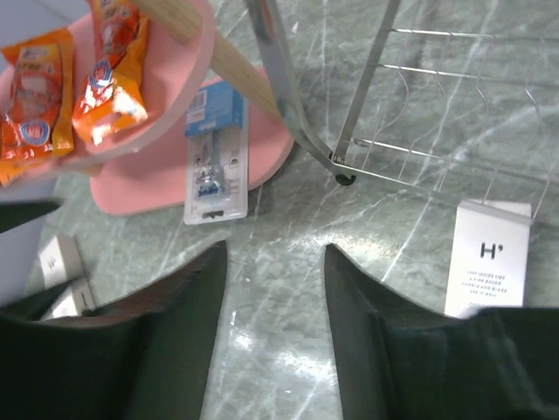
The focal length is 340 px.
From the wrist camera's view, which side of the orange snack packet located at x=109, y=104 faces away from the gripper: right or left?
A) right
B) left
B
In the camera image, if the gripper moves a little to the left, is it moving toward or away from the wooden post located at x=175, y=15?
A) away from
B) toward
B
